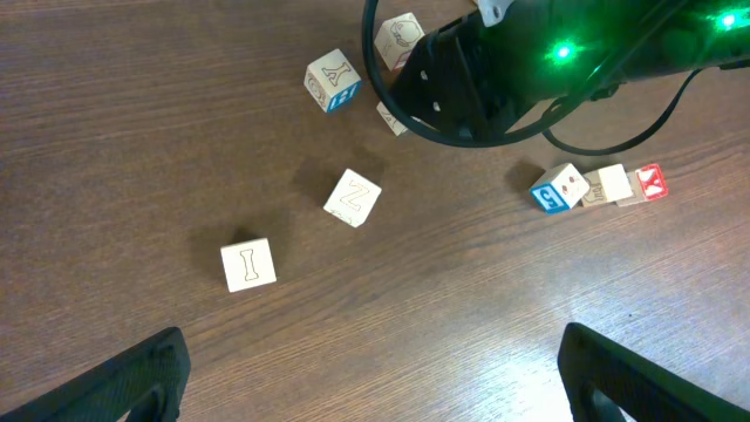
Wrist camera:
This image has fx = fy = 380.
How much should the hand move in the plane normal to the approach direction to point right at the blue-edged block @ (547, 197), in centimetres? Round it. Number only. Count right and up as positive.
+15, -6

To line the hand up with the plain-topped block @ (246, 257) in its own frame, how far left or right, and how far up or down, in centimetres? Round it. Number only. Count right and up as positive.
-8, -6

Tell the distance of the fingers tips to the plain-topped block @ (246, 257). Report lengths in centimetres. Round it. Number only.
18

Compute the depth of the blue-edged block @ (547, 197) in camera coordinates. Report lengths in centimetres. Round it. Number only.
34

